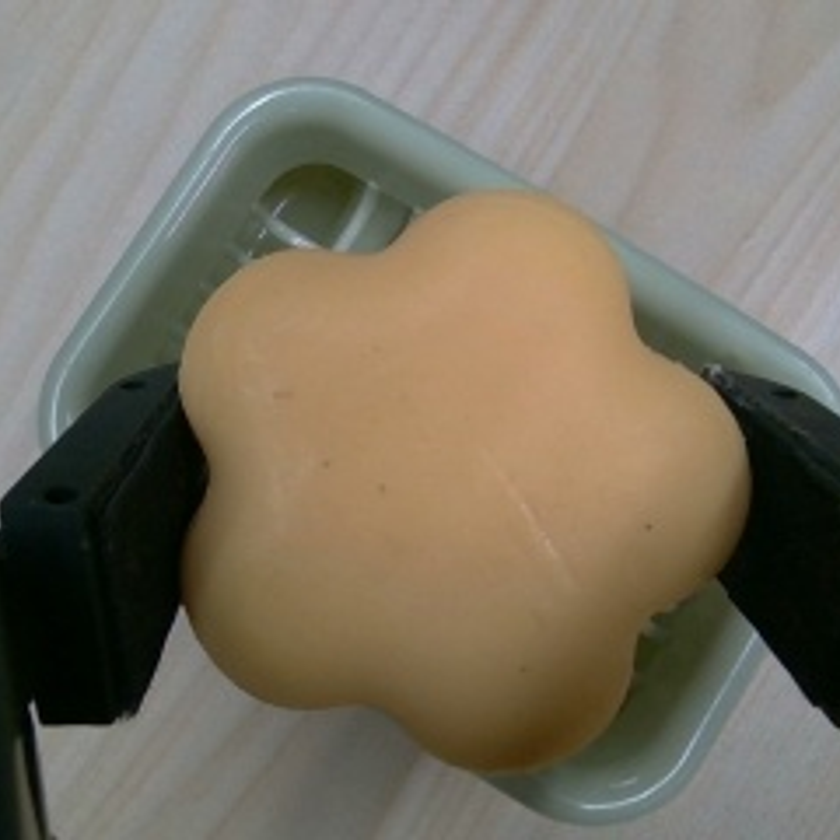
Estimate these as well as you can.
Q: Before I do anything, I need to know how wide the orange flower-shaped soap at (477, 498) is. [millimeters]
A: Approximately 57 mm.
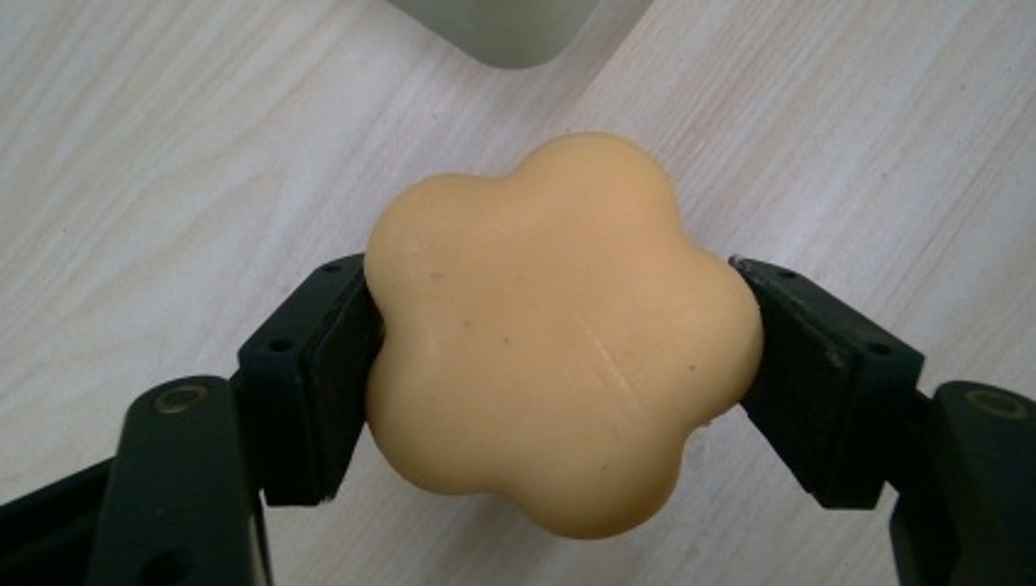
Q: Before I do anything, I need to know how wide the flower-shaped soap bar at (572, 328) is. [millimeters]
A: Approximately 57 mm.
